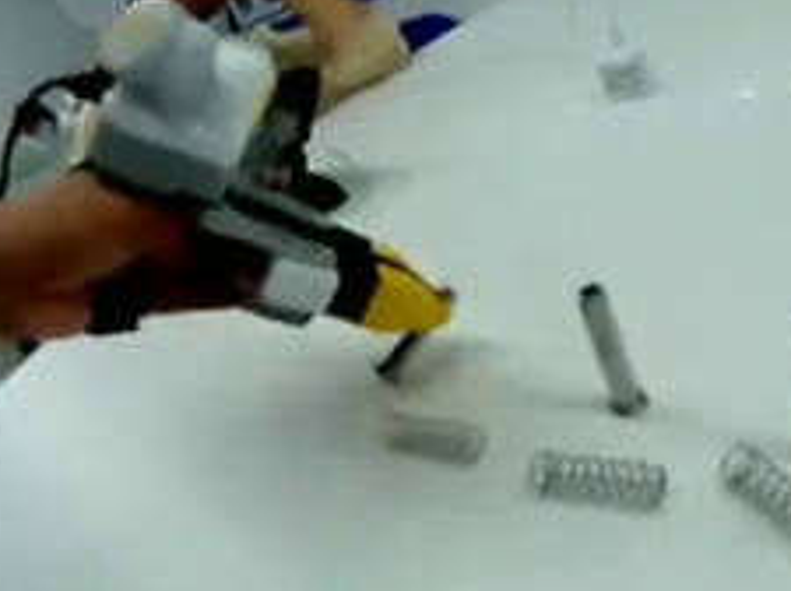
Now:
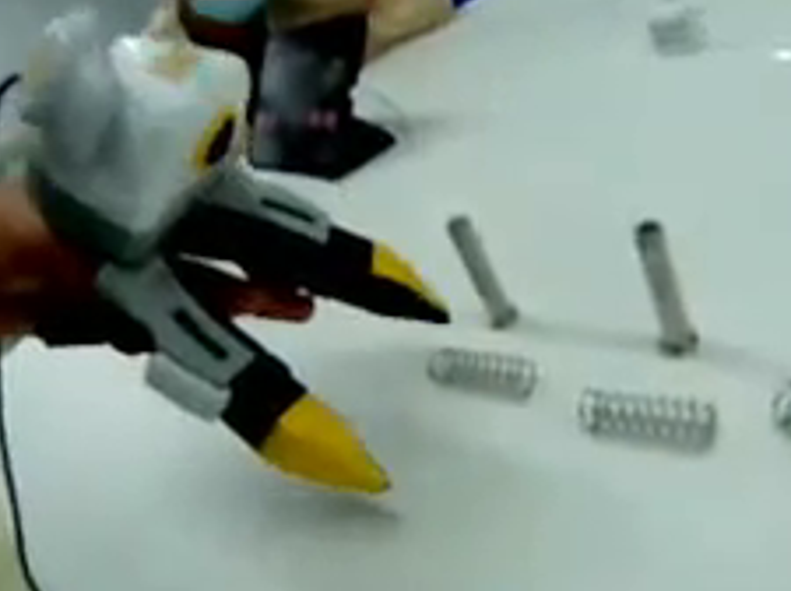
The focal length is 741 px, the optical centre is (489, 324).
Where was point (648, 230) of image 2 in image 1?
[591, 292]
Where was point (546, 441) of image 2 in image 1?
[497, 504]
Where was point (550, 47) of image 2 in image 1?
[502, 95]
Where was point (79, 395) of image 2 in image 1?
[43, 457]
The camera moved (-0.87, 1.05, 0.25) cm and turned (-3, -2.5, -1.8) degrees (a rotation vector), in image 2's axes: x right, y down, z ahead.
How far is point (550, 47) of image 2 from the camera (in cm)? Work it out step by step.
Match in image 1: (502, 95)
Lens distortion: too large to triangulate
Depth ≈ 70.1 cm
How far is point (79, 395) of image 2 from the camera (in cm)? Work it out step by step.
Match in image 1: (43, 457)
Lens distortion: too large to triangulate
Depth ≈ 49.1 cm
